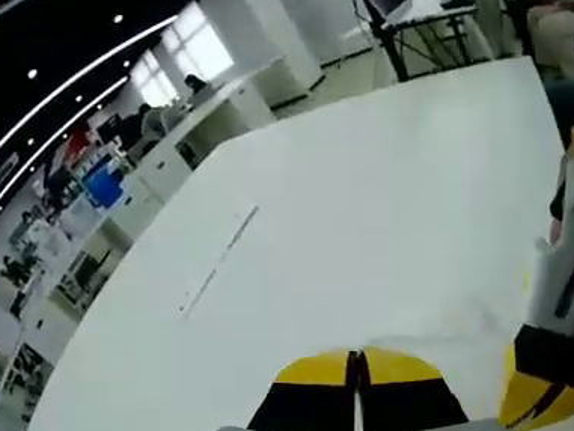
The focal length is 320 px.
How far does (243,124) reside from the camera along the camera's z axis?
331.0cm

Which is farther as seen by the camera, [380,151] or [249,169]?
[249,169]

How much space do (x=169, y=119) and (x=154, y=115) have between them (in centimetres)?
22.8

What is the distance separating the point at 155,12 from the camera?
187.60 inches

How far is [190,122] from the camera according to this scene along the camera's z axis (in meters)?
3.137

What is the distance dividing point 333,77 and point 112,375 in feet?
15.642

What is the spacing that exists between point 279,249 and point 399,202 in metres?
0.208

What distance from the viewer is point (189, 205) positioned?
983 mm

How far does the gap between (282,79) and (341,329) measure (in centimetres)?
468.0

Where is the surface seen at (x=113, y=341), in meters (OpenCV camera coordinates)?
(-0.430, 0.297, 0.646)

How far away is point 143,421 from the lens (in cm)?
40.2

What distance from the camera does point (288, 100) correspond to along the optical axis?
471.6 centimetres

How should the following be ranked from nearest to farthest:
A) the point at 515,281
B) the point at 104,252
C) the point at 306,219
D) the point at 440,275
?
1. the point at 515,281
2. the point at 440,275
3. the point at 306,219
4. the point at 104,252

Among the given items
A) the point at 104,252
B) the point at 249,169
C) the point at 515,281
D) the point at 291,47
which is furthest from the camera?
the point at 291,47

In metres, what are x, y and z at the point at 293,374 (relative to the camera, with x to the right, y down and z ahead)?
(0.000, 0.047, 0.088)

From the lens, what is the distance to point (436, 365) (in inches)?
9.65

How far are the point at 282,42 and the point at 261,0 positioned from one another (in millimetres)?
771

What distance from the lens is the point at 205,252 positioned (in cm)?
67.6

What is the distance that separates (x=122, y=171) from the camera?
4.765 meters

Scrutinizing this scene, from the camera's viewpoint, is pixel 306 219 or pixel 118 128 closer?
pixel 306 219

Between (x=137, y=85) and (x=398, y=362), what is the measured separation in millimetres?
7683

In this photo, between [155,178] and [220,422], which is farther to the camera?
[155,178]

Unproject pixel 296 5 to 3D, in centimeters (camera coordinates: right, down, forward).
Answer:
(-0.6, -348.9, 453.7)
